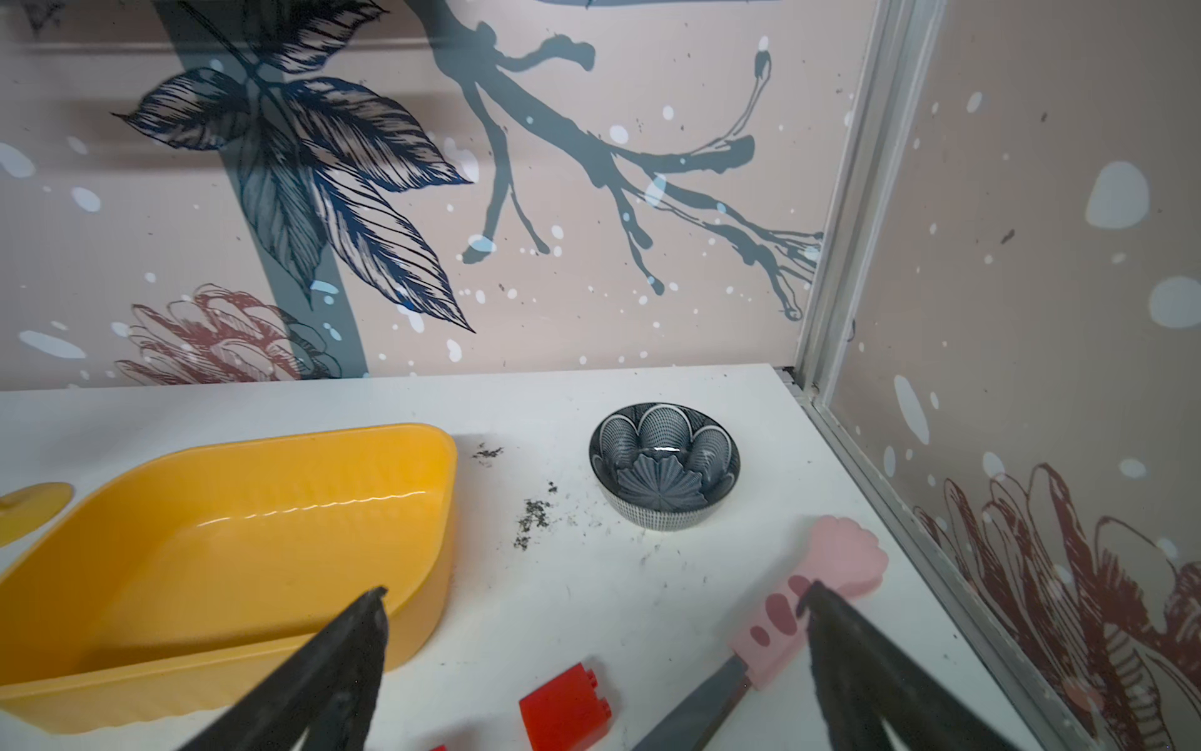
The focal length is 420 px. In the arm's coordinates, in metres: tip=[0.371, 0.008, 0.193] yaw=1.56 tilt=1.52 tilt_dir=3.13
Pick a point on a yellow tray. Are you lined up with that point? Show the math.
Yellow tray: pixel (206, 561)
Spot straight below the gripper: below the image
Offset right in the image ≈ -0.285 m
Offset up in the image ≈ 0.150 m
Image right, in the arm's axes = (cos(yaw), sin(yaw)) = (cos(1.56), sin(1.56)) = (0.011, 1.000)
Image up, in the arm's axes = (-sin(yaw), cos(yaw)) = (-1.000, 0.011)
Move = offset right * image right + offset up * image up = -0.285 * (0.011, 1.000) + 0.150 * (-1.000, 0.011) = (-0.153, -0.283) m
Target = tip + move = (0.371, 0.008) + (-0.153, -0.283) = (0.218, -0.275) m
Length of the move = sqrt((-0.153)^2 + (-0.283)^2) = 0.322 m
Lined up (within 0.02 m)? 0.322 >= 0.02, so no
